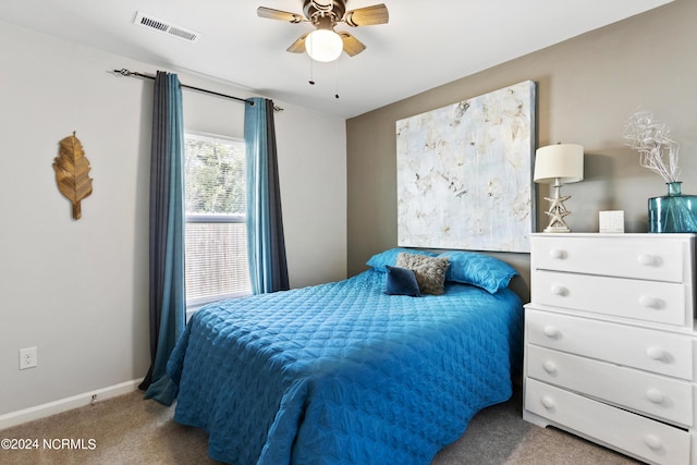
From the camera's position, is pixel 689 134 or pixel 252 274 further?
pixel 252 274

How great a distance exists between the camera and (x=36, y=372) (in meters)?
2.16

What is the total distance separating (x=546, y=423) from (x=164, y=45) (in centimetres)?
351

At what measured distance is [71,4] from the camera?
1.90 m

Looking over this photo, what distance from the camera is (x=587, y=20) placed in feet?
6.81

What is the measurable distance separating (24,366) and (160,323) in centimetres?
78

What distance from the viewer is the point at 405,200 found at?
10.9 feet

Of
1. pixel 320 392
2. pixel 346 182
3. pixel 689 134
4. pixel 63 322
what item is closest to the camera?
pixel 320 392

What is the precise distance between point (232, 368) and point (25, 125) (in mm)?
2091

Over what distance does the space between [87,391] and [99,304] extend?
0.61 meters

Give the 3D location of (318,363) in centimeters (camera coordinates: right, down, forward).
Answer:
(-12, 52, 131)

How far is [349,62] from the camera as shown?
2.60 metres

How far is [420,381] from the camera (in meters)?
1.52

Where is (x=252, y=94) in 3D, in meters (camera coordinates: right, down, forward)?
(-0.92, -1.33, 3.18)

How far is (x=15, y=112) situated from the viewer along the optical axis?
6.88 ft

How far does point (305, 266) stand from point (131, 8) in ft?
8.16

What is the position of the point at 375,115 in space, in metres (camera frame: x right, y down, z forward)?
(0.30, -1.29, 3.67)

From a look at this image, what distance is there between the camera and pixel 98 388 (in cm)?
238

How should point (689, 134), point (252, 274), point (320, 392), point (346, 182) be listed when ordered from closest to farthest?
point (320, 392) → point (689, 134) → point (252, 274) → point (346, 182)

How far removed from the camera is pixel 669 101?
1923 mm

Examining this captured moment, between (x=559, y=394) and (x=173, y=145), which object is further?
(x=173, y=145)

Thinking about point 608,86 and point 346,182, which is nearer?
point 608,86

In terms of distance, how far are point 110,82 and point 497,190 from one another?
9.92 ft
